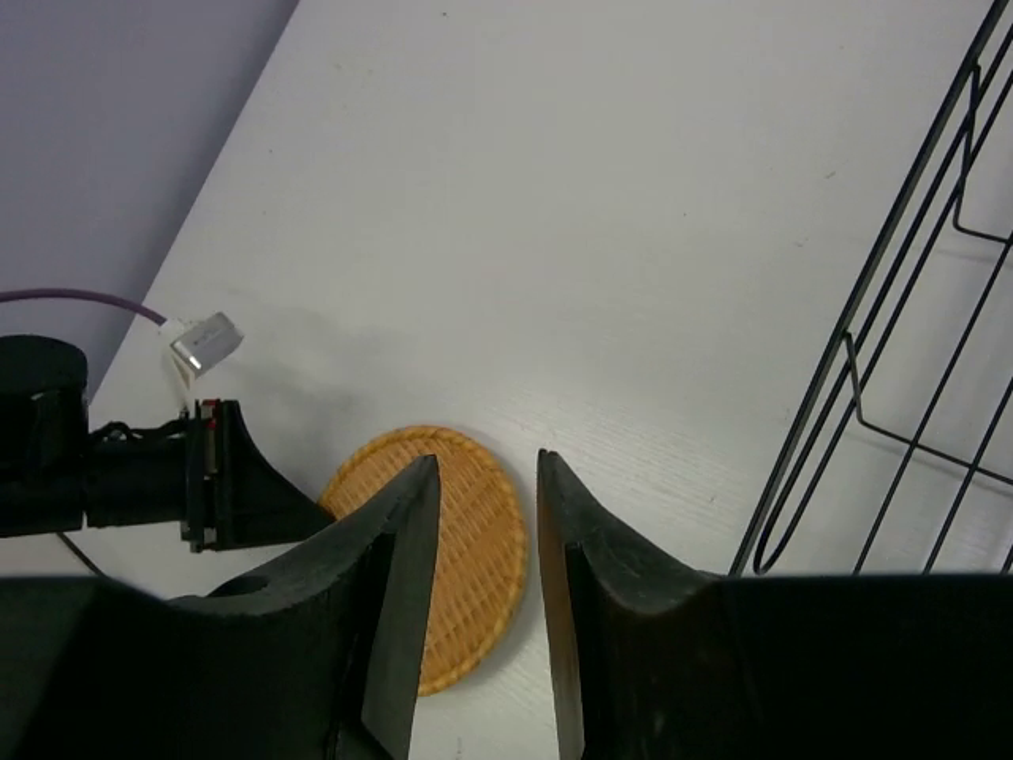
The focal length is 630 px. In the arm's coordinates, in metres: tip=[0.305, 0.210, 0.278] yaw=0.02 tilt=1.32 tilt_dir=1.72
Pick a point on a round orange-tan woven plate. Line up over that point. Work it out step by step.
Round orange-tan woven plate: at (483, 537)
Going straight down, the gripper lands at: (698, 577)
Error right in the image ≈ -0.129 m
Error up in the image ≈ 0.032 m
Image right, in the arm's axes = (cos(yaw), sin(yaw)) = (cos(0.02), sin(0.02)) = (1.000, 0.020)
Image up, in the arm's axes = (-sin(yaw), cos(yaw)) = (-0.020, 1.000)
Move = error right · image right + error up · image up = -0.129 · (1.000, 0.020) + 0.032 · (-0.020, 1.000) = (-0.130, 0.029) m
Goal = tip + move = (0.305, 0.210) + (-0.130, 0.029) = (0.175, 0.239) m
Length of the move = √((-0.130)² + 0.029²) = 0.133 m
Already lined up (within 0.02 m)? 0.133 ≥ 0.02, so no
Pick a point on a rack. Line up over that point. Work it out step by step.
Rack: at (934, 233)
Going straight down, the gripper lands at: (698, 577)
Error right in the image ≈ 0.156 m
Error up in the image ≈ 0.174 m
Image right, in the arm's axes = (cos(yaw), sin(yaw)) = (cos(0.02), sin(0.02)) = (1.000, 0.020)
Image up, in the arm's axes = (-sin(yaw), cos(yaw)) = (-0.020, 1.000)
Move = error right · image right + error up · image up = 0.156 · (1.000, 0.020) + 0.174 · (-0.020, 1.000) = (0.153, 0.177) m
Goal = tip + move = (0.305, 0.210) + (0.153, 0.177) = (0.458, 0.387) m
Length of the move = √(0.153² + 0.177²) = 0.234 m
Already lined up (within 0.02 m)? 0.234 ≥ 0.02, so no
